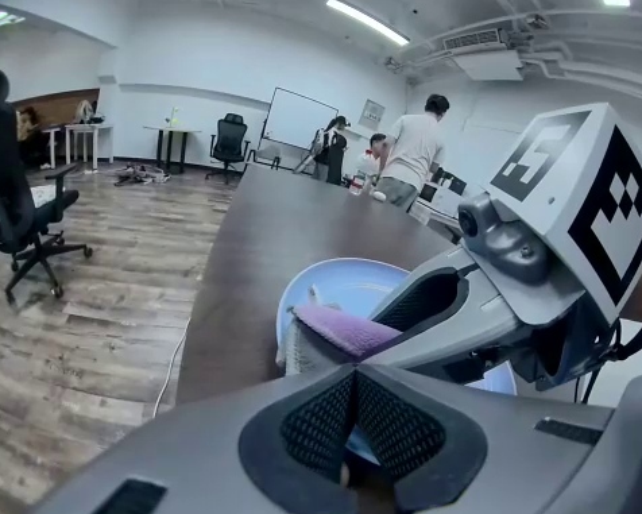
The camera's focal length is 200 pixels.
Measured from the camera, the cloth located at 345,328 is 0.12 meters away.
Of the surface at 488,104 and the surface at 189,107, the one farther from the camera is the surface at 189,107.
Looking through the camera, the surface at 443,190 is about 1.86 meters away.
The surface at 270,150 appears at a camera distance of 3.33 meters.
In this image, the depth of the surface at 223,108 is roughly 3.38 meters.
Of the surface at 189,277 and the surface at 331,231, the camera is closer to the surface at 331,231.
